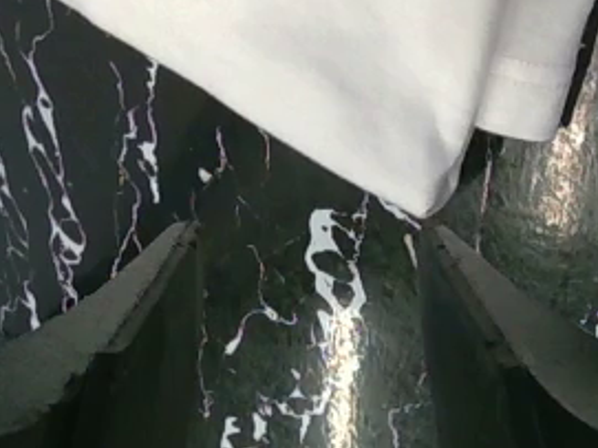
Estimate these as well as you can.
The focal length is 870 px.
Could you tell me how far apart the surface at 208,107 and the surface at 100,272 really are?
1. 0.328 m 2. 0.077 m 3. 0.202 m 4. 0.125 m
4.
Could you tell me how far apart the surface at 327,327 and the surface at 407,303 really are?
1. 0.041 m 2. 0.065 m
1.
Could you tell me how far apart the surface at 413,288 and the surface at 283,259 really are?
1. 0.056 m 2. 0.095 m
1.
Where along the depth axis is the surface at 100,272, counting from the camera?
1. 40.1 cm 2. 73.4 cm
1.
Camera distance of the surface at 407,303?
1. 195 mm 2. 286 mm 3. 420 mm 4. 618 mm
2.
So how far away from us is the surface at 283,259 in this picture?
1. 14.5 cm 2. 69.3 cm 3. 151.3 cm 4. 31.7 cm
4.
